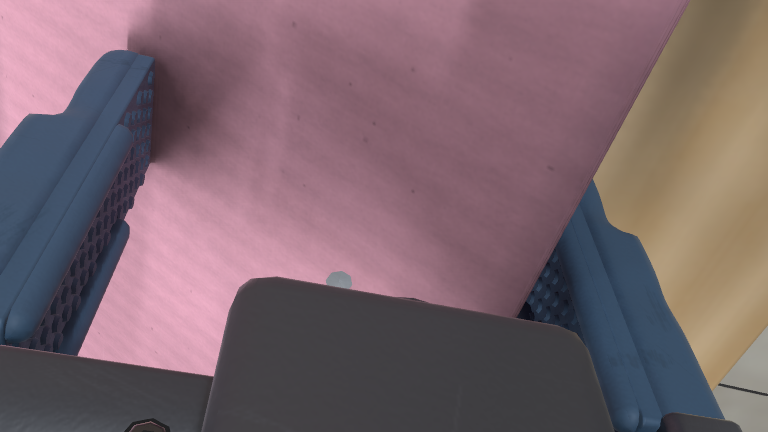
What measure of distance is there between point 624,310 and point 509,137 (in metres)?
0.04

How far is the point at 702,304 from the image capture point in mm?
320

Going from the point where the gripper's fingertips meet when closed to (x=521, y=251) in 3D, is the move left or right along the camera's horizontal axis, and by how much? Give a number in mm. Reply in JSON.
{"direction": "right", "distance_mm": 32}

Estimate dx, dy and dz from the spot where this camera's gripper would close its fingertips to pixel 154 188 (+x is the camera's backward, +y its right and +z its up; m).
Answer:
(-0.005, -0.046, -0.008)

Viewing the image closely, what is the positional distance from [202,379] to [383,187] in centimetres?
5.9

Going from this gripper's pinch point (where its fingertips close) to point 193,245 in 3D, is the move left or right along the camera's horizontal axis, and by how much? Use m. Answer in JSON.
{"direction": "left", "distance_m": 0.037}

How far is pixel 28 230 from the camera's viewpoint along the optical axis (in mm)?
96

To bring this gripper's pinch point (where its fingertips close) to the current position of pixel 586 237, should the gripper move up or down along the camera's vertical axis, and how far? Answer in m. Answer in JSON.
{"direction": "down", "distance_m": 0.019}

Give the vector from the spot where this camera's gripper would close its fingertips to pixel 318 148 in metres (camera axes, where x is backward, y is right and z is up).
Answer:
(0.030, -0.003, -0.002)

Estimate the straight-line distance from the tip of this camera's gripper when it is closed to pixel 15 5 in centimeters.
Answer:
8.7

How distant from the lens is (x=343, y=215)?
13.1 cm

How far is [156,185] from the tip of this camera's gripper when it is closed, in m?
0.05

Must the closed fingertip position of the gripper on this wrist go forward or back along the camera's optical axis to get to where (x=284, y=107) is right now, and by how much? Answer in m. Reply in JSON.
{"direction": "back", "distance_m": 0.029}

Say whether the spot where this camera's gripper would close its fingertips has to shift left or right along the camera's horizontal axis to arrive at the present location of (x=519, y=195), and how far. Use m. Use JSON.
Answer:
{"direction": "right", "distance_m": 0.031}

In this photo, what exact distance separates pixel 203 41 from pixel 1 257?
60 mm

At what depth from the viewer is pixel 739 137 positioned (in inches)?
10.50

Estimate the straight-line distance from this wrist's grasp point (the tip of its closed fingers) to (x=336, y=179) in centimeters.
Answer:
3.0

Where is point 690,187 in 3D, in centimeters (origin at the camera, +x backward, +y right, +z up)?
(-28.2, 12.7, 1.2)

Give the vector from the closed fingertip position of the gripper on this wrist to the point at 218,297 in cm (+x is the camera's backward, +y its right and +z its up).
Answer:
(-0.9, -3.1, -3.4)

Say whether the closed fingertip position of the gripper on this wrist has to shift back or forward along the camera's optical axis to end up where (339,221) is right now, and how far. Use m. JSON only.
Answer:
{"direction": "back", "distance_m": 0.025}
